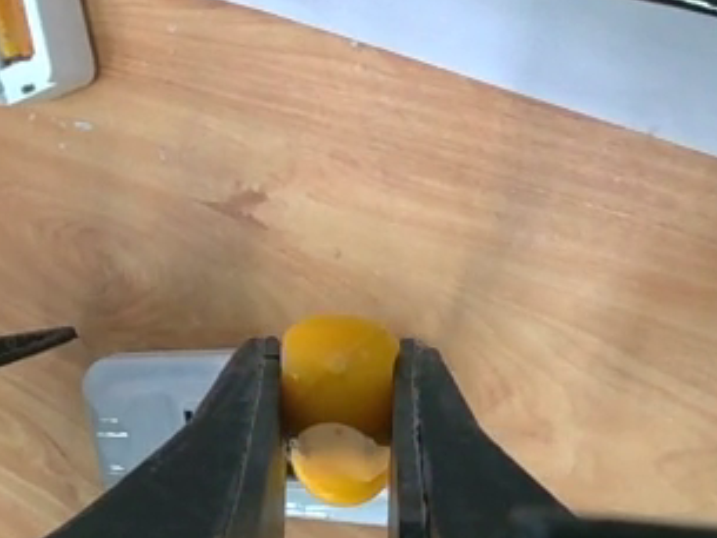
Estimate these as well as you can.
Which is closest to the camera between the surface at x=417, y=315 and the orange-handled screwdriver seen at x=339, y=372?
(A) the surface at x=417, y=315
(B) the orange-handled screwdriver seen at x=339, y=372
(B) the orange-handled screwdriver seen at x=339, y=372
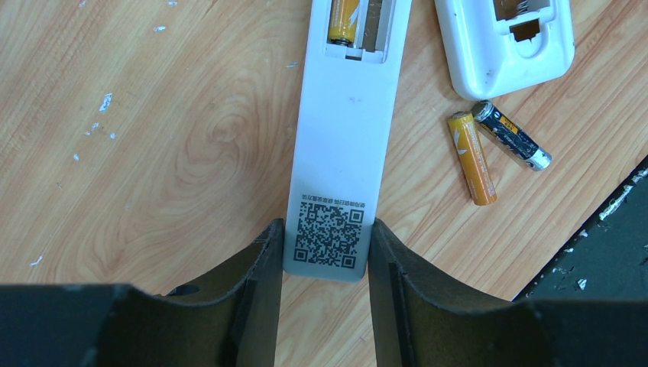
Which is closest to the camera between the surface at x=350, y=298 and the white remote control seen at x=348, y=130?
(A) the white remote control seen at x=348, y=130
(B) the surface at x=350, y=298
(B) the surface at x=350, y=298
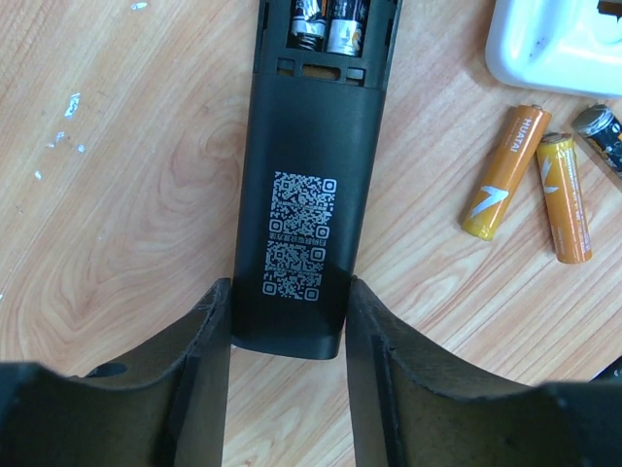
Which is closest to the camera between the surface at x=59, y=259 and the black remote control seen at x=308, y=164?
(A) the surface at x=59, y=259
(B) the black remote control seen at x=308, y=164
(B) the black remote control seen at x=308, y=164
